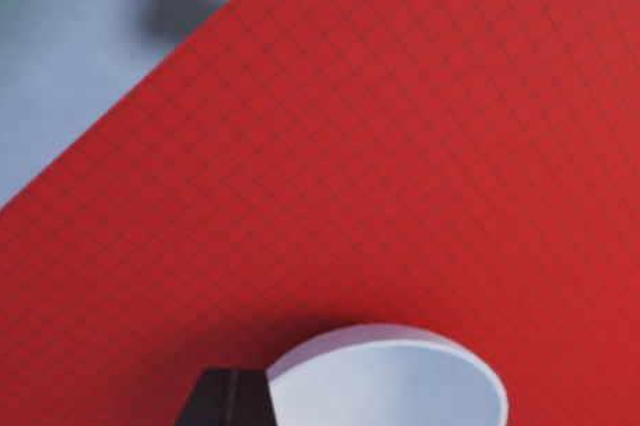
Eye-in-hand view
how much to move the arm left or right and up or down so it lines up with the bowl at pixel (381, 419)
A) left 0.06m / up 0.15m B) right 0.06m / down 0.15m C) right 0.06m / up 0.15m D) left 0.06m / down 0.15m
B) right 0.06m / down 0.15m
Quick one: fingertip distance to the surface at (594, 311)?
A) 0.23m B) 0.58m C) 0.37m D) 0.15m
A) 0.23m
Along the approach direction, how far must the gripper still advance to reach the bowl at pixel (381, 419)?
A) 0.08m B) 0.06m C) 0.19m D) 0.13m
D) 0.13m
